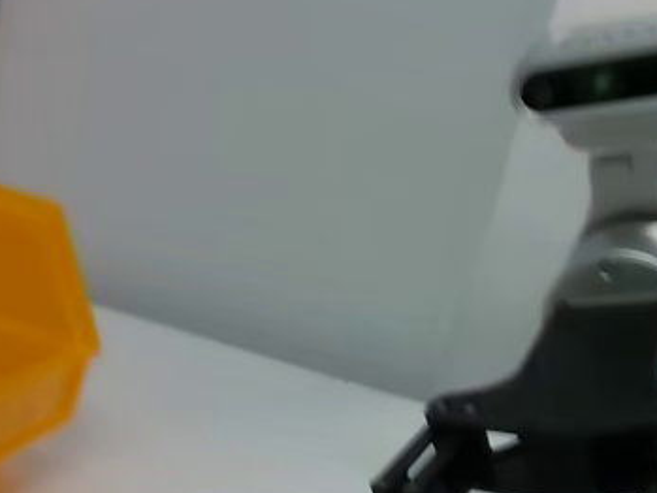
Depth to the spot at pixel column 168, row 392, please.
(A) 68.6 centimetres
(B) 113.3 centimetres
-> A
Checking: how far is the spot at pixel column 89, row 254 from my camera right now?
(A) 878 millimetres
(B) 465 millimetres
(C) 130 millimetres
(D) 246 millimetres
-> A
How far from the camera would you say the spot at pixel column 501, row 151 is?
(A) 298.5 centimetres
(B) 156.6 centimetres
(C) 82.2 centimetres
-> C
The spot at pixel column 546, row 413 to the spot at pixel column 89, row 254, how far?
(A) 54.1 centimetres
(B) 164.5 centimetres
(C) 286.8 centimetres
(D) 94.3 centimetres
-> A
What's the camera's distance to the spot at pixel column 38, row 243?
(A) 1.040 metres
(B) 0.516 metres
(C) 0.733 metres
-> B
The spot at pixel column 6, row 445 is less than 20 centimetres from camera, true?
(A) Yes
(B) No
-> B
